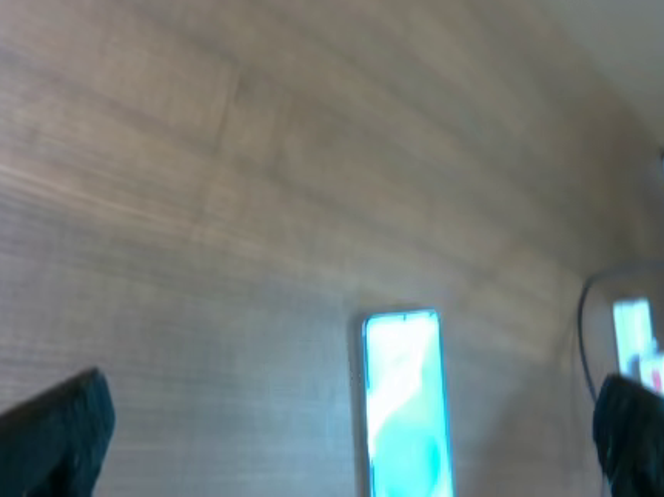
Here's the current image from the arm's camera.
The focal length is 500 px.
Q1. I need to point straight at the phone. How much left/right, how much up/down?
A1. 29 millimetres right / 179 millimetres down

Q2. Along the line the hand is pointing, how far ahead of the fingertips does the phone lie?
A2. about 151 millimetres

